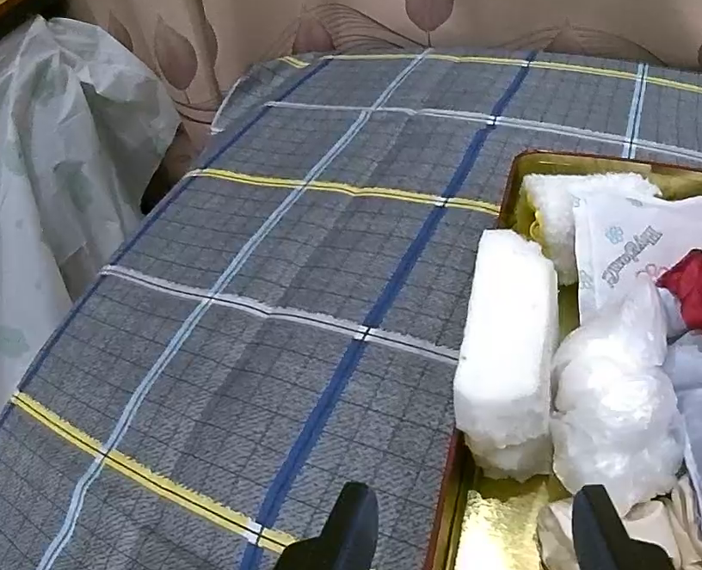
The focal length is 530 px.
Question: Which is farther from the spot the photo was taken from, the point at (559, 493) or the point at (576, 217)?
Answer: the point at (576, 217)

Question: closer to camera: the point at (314, 556) or the point at (239, 322)?
Answer: the point at (314, 556)

Question: Do you think the point at (144, 559) or the point at (446, 109) is closer to the camera?
Answer: the point at (144, 559)

Question: How far is the point at (678, 211) from where the picture was taken? A rough figure will do.
Answer: approximately 19 centimeters

